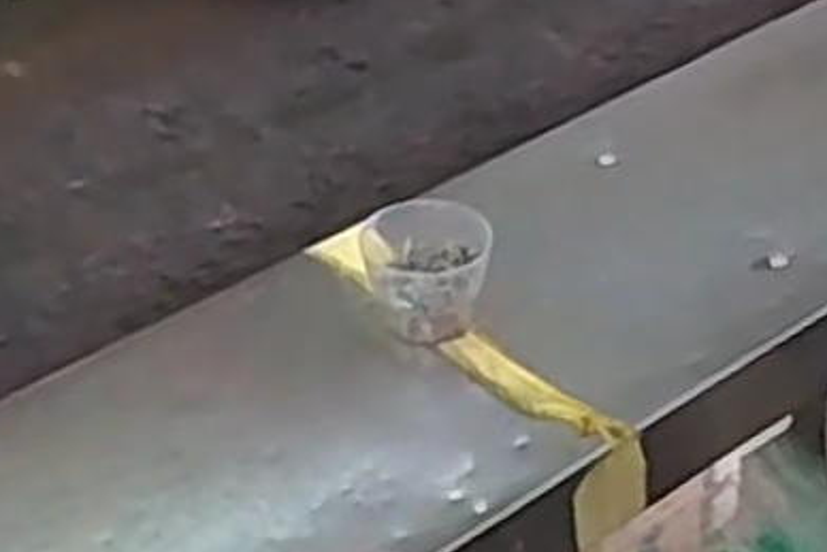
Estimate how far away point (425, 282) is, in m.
0.712
